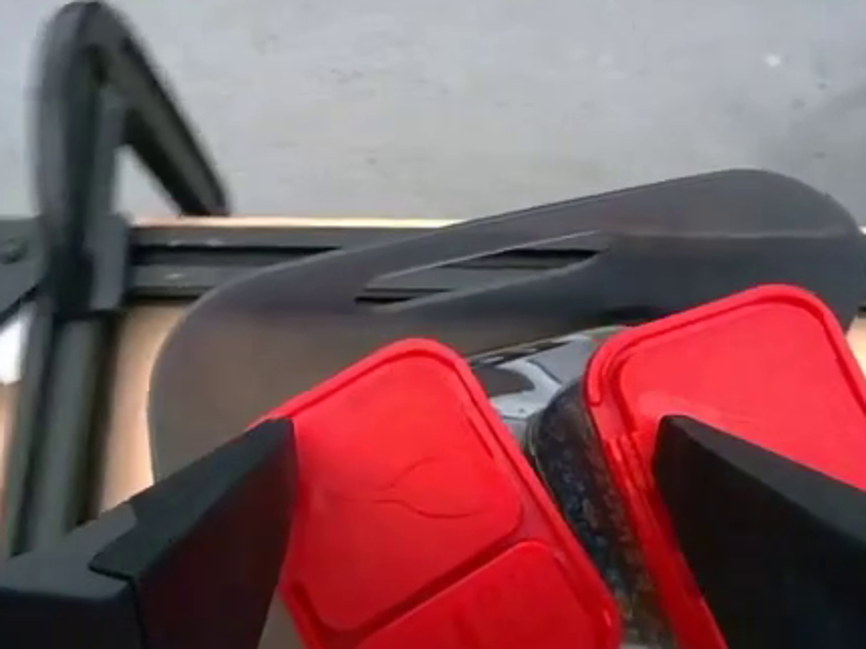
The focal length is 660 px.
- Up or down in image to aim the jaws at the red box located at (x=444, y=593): Down.
